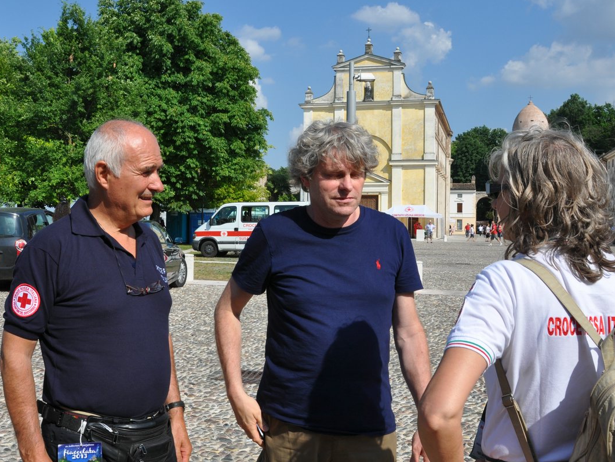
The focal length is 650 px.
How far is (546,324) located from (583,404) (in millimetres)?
232

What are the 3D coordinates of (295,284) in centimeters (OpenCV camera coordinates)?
(-5, 21, 254)

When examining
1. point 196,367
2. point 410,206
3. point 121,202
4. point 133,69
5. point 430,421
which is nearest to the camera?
point 430,421

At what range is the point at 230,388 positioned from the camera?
8.55 feet

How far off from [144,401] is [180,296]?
1181 centimetres

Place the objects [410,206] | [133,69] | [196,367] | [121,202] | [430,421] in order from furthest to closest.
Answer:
[410,206] > [133,69] > [196,367] > [121,202] > [430,421]

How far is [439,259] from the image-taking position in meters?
30.0

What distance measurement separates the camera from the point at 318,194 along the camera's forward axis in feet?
8.45

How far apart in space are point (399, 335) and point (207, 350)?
5.77 m

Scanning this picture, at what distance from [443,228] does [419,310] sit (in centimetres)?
5400

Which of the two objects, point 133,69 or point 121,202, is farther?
point 133,69

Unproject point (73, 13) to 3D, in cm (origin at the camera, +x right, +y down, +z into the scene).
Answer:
(-818, -761, 2205)

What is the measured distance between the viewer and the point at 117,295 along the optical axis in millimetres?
2214

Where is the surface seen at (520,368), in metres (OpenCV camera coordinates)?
(0.55, 0.35, 1.71)

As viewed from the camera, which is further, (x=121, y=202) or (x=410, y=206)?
(x=410, y=206)

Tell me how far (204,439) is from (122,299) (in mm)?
3060

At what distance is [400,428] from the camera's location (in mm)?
5285

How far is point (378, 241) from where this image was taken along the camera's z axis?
8.68ft

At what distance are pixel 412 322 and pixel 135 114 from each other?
23413 millimetres

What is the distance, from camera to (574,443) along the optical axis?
5.64 ft

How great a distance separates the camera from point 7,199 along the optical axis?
24733 mm

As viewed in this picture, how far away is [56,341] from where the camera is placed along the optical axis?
2.15 m
